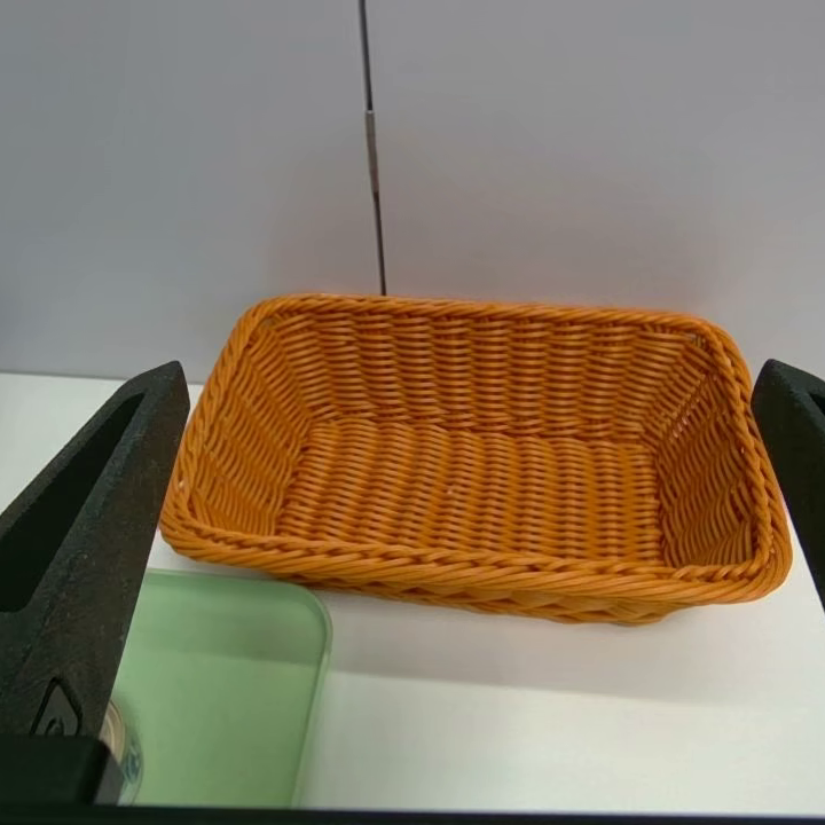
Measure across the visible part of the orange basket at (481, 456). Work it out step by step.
True span ≈ 18.2 cm
Edges: (472, 608), (487, 303)
Span in the image = √((487 − 472)² + (608 − 303)²) = 305 px
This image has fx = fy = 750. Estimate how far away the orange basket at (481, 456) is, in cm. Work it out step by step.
Depth = focal length × true span ÷ span in the image = 750 × 18.2 ÷ 305 = 44.8 cm
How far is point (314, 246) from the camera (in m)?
0.455
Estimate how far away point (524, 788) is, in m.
0.348
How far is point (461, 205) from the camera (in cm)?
42.4
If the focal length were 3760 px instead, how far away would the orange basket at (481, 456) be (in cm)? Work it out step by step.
Depth = focal length × true span ÷ span in the image = 3760 × 18.2 ÷ 305 = 224.4 cm
